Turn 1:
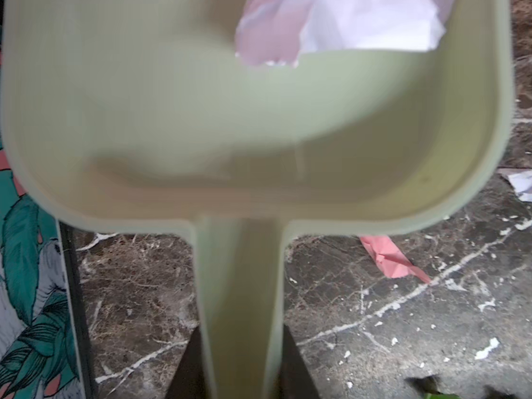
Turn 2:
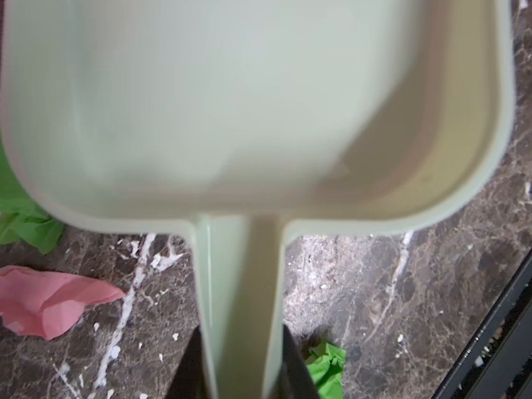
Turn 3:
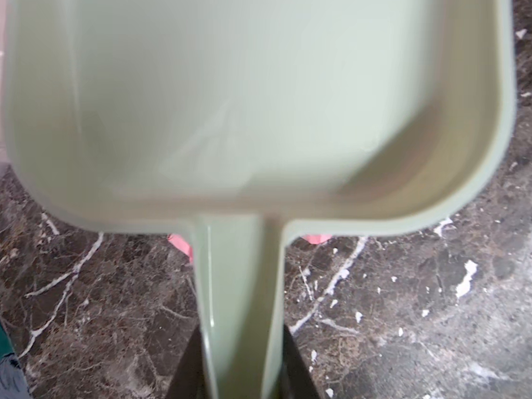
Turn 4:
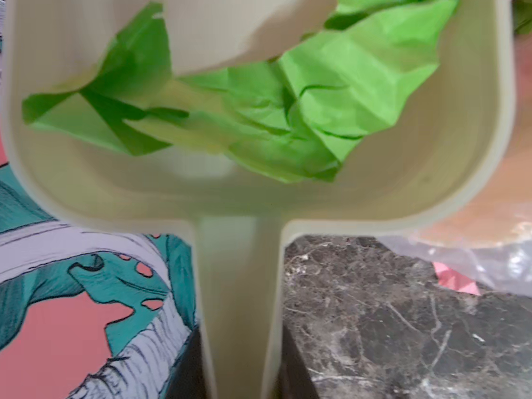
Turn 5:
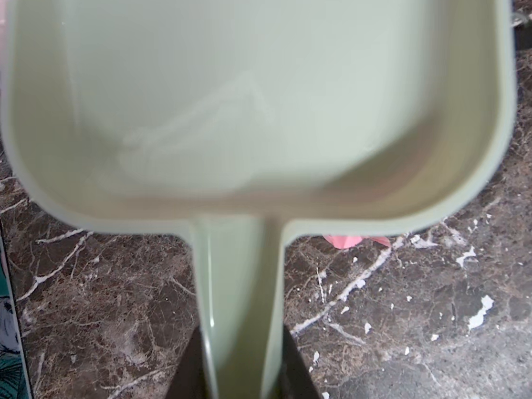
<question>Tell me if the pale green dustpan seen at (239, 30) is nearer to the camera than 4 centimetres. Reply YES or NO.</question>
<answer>NO</answer>
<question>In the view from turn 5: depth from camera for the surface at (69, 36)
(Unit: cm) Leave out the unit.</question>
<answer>8.9</answer>
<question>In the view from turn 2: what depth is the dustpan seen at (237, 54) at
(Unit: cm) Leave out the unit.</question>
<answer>9.2</answer>
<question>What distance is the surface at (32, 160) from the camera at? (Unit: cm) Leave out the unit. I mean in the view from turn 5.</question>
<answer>7.5</answer>
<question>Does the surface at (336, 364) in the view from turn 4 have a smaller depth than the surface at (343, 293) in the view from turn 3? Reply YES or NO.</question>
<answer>NO</answer>
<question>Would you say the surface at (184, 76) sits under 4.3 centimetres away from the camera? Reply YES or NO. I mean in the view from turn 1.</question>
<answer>NO</answer>
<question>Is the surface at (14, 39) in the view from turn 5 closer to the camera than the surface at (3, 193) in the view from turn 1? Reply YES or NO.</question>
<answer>YES</answer>
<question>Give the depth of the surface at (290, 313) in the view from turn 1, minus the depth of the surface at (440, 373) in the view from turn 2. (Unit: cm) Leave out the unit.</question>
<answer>16.2</answer>
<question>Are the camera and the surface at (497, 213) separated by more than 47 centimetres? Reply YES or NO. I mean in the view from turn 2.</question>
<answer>NO</answer>
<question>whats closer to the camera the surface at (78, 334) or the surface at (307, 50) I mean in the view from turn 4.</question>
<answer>surface at (307, 50)</answer>
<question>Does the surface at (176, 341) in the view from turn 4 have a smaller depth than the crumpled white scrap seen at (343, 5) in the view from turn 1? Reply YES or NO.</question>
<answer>NO</answer>
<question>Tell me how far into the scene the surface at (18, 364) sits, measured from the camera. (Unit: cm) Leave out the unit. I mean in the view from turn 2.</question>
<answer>21.9</answer>
